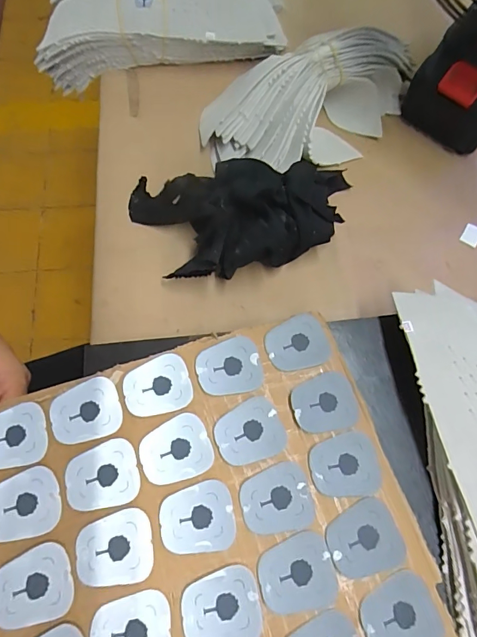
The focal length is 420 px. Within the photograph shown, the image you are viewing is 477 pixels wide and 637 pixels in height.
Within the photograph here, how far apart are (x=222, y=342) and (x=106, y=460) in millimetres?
94

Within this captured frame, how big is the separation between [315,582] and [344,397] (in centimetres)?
9.8

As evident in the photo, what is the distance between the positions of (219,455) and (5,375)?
0.152 meters

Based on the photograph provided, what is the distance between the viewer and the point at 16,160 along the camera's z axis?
4.027ft

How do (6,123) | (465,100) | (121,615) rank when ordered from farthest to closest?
(6,123) > (465,100) > (121,615)

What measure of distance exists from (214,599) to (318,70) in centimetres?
35.6

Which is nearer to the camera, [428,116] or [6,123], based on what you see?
[428,116]

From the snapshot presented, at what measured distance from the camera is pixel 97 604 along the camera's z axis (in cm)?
21.2

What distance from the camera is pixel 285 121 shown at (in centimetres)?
31.7

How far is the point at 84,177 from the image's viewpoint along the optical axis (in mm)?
1190

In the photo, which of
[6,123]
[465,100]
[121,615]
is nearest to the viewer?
[121,615]

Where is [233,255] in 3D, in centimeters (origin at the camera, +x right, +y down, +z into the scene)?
(-0.3, -4.2, 27.4)

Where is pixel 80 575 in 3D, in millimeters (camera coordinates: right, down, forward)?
(-80, 130, 215)

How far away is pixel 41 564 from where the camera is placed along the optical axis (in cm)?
21.7

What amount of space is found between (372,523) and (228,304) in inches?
6.39

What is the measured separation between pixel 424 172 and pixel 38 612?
39.8 cm

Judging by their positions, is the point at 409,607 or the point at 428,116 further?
the point at 428,116

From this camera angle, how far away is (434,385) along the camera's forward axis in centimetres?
23.6

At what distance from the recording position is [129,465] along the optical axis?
0.233m

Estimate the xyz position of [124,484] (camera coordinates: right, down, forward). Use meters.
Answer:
(-0.062, 0.090, 0.230)

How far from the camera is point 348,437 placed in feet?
0.792

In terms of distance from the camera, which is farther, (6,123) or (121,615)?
(6,123)

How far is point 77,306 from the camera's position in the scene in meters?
1.092
